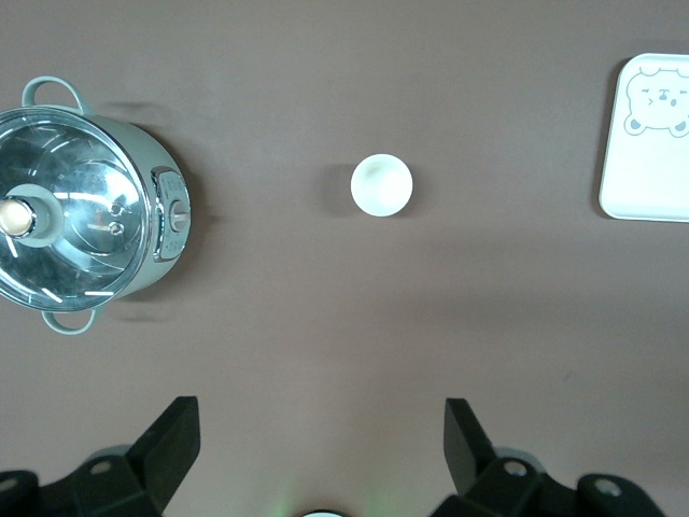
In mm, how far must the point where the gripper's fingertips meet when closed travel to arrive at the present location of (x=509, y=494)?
85

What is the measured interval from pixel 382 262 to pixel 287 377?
23.7cm

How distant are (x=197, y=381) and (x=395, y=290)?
348mm

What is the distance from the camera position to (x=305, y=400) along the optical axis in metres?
0.666

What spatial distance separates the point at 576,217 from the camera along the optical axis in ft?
1.985

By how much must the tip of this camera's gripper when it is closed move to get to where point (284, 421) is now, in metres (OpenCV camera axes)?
(-0.092, 0.194, 0.509)

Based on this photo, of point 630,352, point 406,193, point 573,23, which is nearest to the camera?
point 406,193

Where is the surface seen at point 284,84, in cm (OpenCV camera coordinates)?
(-8.8, -24.9, 58.0)

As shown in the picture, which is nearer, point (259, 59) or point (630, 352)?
point (259, 59)

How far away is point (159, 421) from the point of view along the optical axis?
130 mm

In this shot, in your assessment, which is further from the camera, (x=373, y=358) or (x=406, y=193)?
(x=373, y=358)

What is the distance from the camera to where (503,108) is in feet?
1.903

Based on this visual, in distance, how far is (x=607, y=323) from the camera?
2.076ft

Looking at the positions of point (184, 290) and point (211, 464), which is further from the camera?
point (211, 464)

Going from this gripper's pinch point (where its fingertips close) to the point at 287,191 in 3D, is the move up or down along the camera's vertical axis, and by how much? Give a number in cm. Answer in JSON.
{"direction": "up", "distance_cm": 16.7}

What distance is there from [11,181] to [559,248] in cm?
73.1

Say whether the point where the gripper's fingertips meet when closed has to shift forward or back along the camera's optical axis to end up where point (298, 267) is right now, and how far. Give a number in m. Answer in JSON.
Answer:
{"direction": "forward", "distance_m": 0.463}

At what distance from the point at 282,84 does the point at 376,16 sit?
15.6 centimetres

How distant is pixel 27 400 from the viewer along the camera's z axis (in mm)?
676

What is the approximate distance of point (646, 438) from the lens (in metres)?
0.666

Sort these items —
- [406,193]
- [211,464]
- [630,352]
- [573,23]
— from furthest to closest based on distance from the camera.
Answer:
[211,464], [630,352], [573,23], [406,193]

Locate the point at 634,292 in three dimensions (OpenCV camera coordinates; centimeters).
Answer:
(43.2, 4.4, 62.3)

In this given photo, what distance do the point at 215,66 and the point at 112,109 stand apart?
0.162 m

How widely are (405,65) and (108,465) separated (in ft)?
1.923

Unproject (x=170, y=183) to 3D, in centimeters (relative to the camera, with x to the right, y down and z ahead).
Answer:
(-22.5, -10.1, 52.8)

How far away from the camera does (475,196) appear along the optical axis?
23.74 inches

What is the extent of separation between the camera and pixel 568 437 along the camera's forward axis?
26.31 inches
